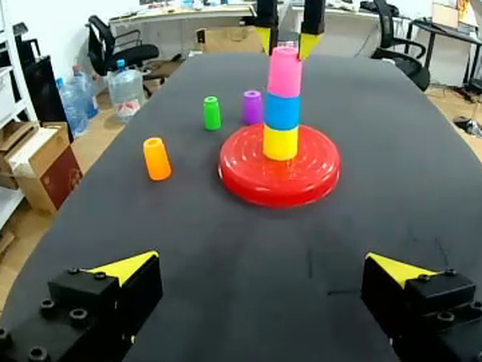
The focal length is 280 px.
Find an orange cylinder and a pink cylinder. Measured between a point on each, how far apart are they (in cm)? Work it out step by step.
Orange cylinder: pixel (157, 162), depth ≈ 36.4 cm
Pink cylinder: pixel (285, 66), depth ≈ 31.0 cm
Offset across the image ≈ 20.6 cm
Depth offset = 36.4 - 31.0 = 5.4 cm
Distance = sqrt(offset across the image^2 + depth offset^2) = sqrt(20.6^2 + 5.4^2) = 21.3 cm
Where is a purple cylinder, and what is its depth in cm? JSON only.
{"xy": [253, 102], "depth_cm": 49.5}
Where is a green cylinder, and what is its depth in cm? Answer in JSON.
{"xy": [210, 103], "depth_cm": 47.5}
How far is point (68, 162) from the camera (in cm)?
128.0
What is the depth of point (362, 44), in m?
2.669
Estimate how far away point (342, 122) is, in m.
0.529
